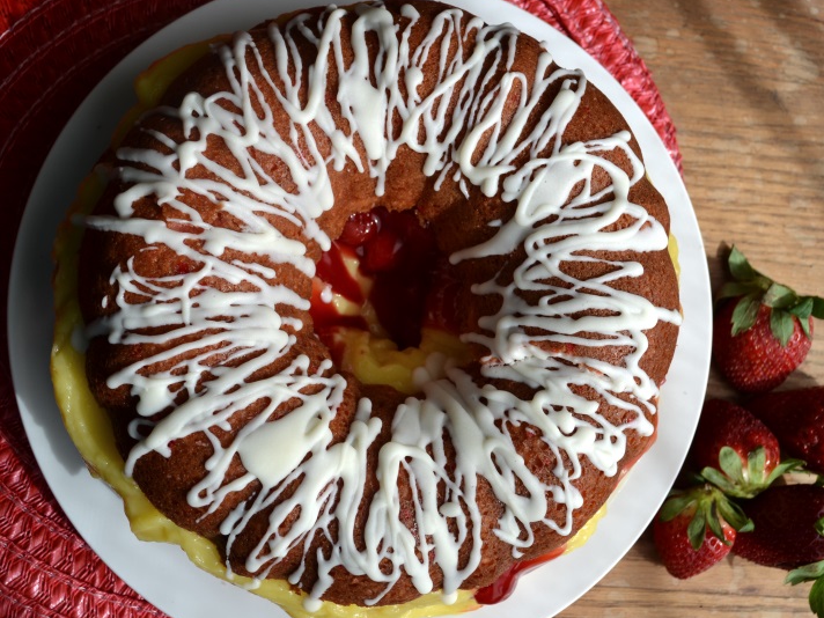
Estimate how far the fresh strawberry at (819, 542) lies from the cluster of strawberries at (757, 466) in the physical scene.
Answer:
About 0.042 meters.
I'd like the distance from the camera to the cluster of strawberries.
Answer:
Maybe 0.548 meters.
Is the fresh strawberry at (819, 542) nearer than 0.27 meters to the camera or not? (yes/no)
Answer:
no
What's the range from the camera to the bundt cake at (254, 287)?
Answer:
The depth is 0.465 meters.
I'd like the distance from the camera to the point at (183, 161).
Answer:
Looks like 0.453 meters.
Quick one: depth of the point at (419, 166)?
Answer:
Approximately 0.485 meters.
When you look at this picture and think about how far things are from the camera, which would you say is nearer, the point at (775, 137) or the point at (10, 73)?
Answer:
Closer: the point at (10, 73)
